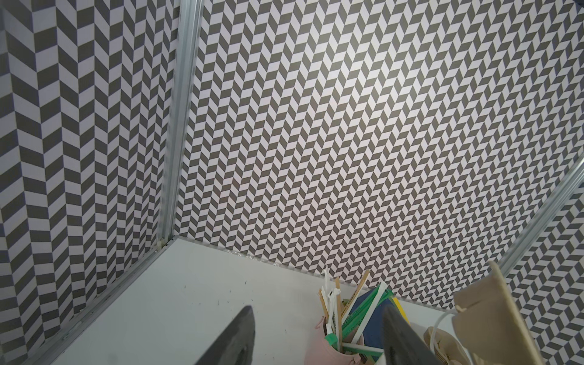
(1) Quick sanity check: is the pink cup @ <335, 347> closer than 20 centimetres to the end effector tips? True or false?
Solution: False
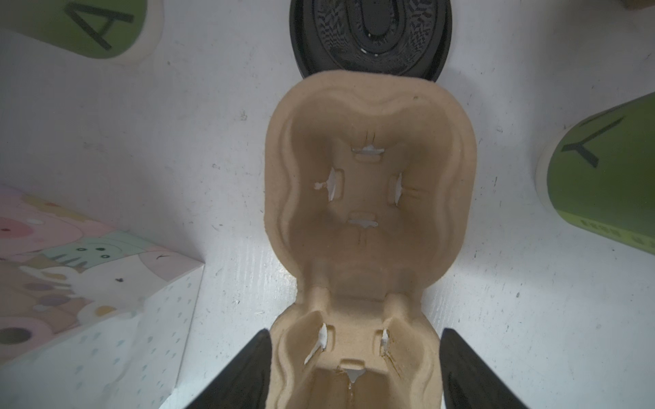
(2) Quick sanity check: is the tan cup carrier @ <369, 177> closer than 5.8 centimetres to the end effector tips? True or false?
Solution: False
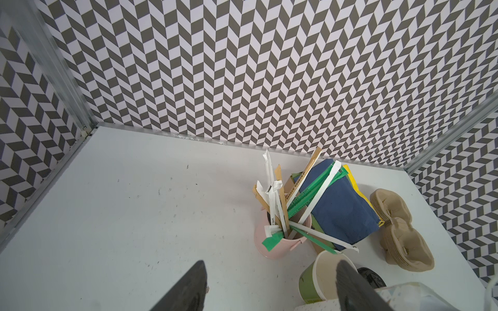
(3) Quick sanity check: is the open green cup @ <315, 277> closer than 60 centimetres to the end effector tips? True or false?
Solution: True
